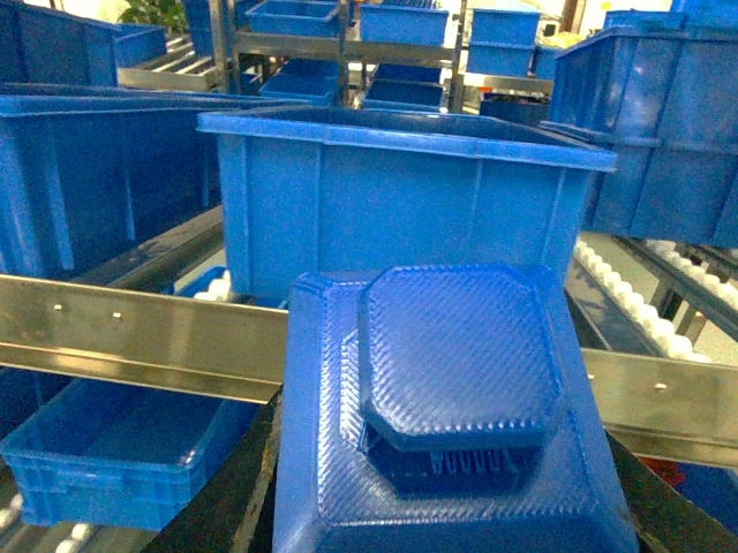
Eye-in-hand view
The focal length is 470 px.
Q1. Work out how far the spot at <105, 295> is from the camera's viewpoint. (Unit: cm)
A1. approximately 40.3 centimeters

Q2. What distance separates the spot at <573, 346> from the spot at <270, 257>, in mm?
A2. approximately 395 millimeters

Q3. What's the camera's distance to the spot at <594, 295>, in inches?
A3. approximately 19.2 inches

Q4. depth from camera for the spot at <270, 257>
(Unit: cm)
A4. approximately 43.8 centimeters

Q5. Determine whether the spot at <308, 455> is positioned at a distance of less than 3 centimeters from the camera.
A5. no

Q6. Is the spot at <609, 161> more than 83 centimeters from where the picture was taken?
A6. no

